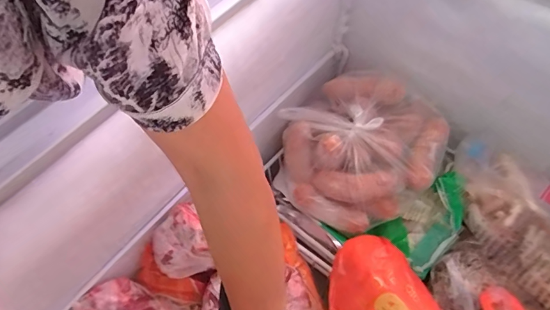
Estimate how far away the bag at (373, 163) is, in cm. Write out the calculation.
Edge pixels: (282, 140), (448, 140)
True size ≈ 24.8 cm
Apparent size = 448 - 282 = 166 px
Focal length ≈ 410 px
Depth = focal length · true size / apparent size = 410 · 24.8 / 166 = 61.3 cm
